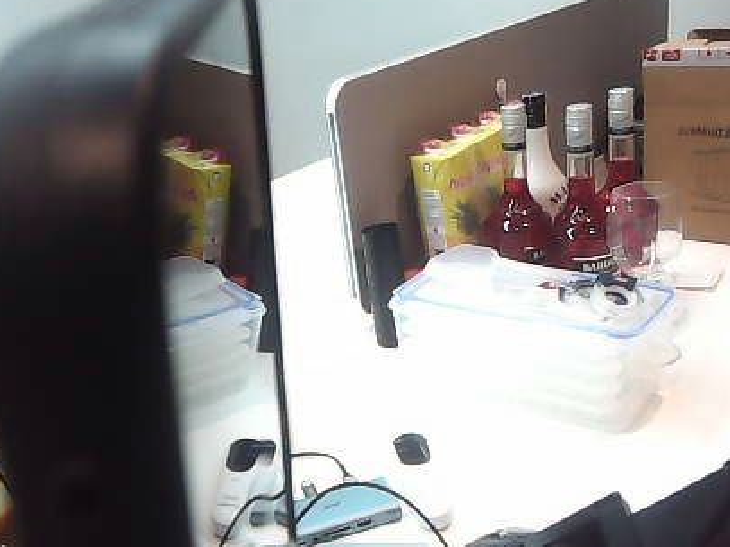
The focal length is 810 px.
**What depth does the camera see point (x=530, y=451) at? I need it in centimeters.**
83.0 cm or so.

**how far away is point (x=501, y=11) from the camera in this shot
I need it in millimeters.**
2379 mm from the camera.

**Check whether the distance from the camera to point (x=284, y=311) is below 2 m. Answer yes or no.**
Yes

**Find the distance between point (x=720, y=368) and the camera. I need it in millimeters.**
The depth is 934 mm.

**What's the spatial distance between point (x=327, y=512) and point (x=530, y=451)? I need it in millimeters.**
Around 218 mm.

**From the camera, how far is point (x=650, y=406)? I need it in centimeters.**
Looks like 88.1 cm.

